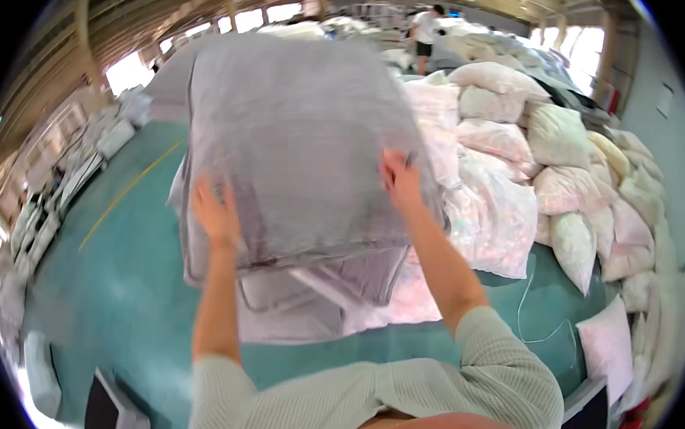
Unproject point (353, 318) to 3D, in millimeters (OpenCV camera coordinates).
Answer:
(70, 641, 1380)

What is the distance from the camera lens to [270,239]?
524 mm

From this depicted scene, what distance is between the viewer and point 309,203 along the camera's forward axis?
50.9 cm

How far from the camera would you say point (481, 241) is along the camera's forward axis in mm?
1367

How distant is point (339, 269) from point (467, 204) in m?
0.99

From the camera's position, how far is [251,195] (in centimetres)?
47.8

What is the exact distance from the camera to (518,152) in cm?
157.9

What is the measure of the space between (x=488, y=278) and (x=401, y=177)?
5.292 ft

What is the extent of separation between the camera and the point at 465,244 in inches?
54.02

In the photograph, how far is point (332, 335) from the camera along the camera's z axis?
1.17m

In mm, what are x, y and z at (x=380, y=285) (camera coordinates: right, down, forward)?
(146, 271, 877)

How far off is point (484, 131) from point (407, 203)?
5.631ft

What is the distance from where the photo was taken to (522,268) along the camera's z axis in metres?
1.41

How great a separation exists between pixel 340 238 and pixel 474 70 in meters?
2.29

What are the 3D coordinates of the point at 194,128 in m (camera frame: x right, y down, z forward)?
(-0.393, -0.235, 0.518)

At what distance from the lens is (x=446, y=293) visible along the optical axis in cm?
35.2
